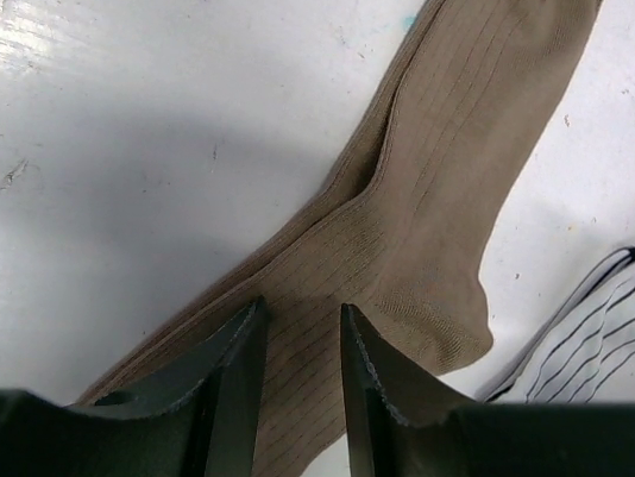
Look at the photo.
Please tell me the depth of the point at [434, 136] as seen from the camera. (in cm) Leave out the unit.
16.9
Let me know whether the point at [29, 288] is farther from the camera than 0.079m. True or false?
true
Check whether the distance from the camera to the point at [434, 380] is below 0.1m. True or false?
true
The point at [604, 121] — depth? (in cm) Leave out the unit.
23.3
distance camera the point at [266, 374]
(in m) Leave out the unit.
0.157
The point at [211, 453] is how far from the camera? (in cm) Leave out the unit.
7.9
